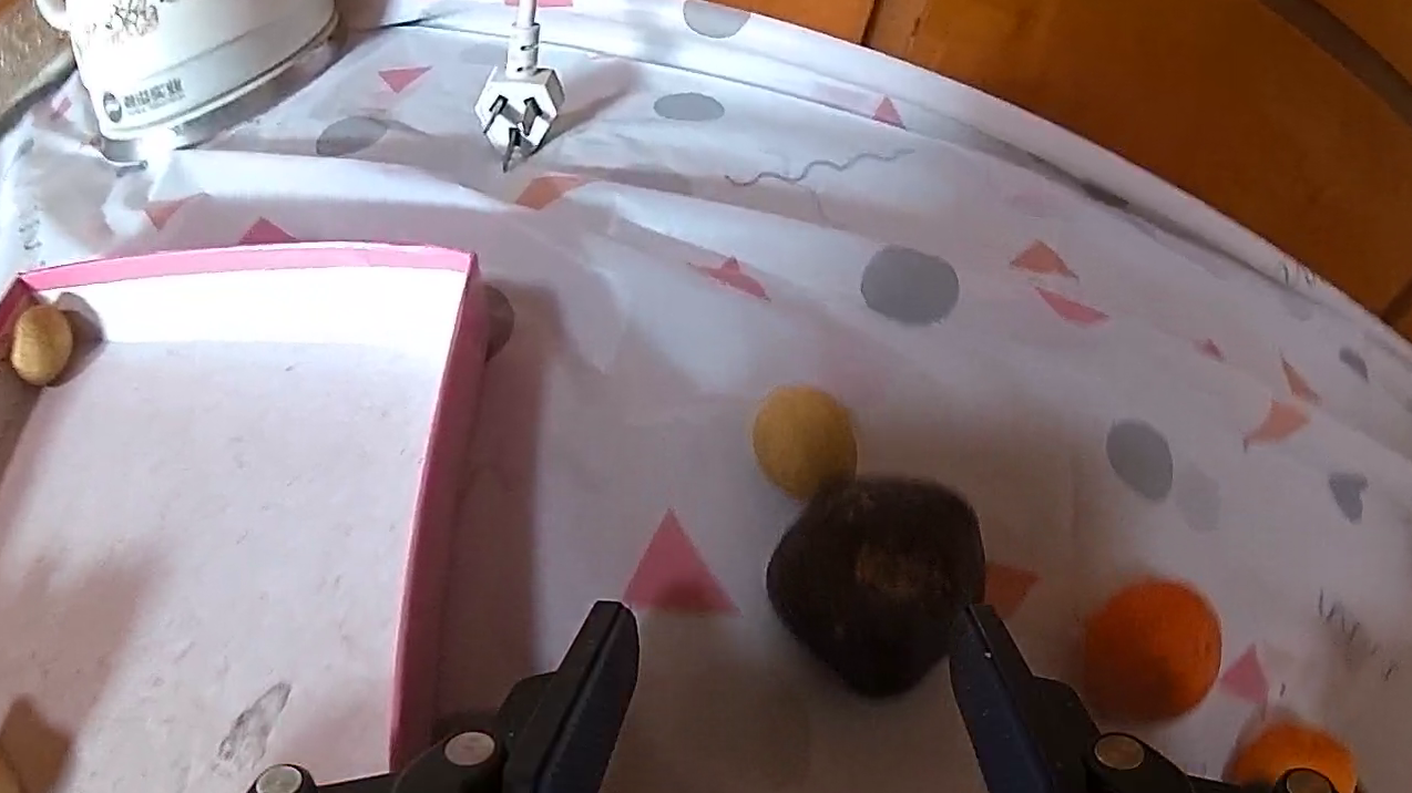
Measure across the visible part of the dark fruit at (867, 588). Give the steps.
Real size ≈ 4.8 cm
Opposite edges: (807, 649), (961, 495)
Size in pixels = √((961 − 807)² + (649 − 495)²) = 218 px
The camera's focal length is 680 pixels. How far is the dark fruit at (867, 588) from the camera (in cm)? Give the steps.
Depth = focal length × real size ÷ size in pixels = 680 × 4.8 ÷ 218 = 15.0 cm
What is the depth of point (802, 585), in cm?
14.0
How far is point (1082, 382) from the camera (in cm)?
22.1
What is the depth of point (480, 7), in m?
0.265
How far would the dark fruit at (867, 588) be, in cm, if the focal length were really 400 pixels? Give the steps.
Depth = focal length × real size ÷ size in pixels = 400 × 4.8 ÷ 218 = 8.8 cm
